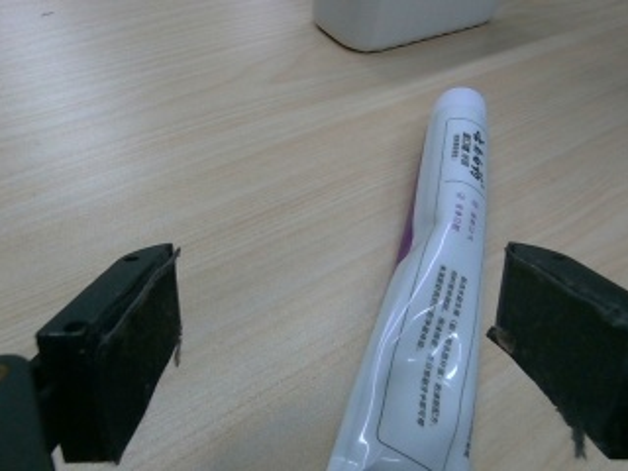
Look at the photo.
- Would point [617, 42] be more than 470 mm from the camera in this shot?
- nope
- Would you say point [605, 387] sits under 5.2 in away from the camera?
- yep
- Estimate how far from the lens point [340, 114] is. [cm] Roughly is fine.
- roughly 24 cm
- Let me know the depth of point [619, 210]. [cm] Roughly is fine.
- roughly 21 cm
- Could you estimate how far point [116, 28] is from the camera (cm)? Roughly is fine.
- roughly 29 cm
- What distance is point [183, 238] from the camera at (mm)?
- roughly 176 mm
